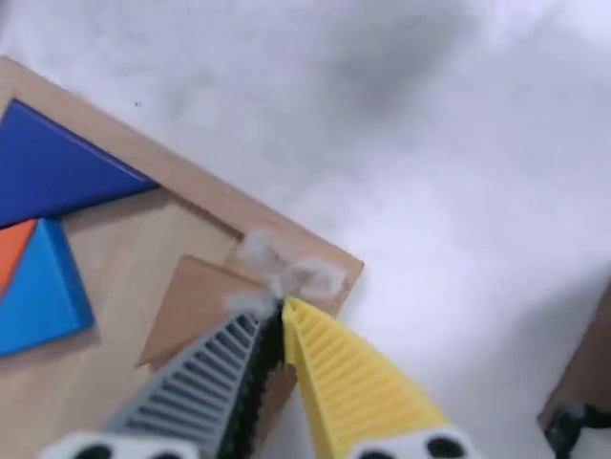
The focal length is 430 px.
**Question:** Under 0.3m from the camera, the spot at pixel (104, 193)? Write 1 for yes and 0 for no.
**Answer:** 1

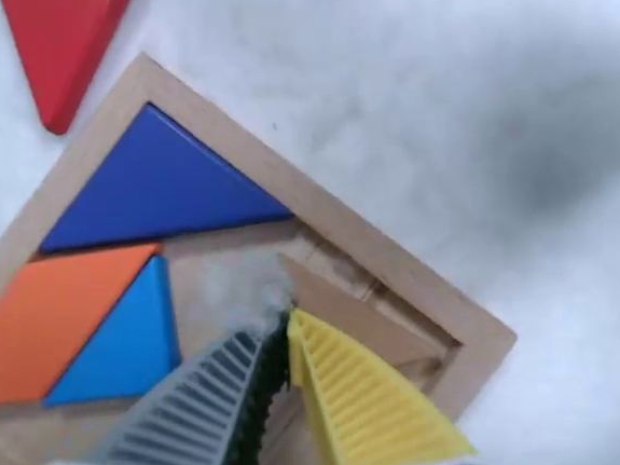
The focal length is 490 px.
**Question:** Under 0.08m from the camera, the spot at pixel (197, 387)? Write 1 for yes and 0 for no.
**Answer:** 0

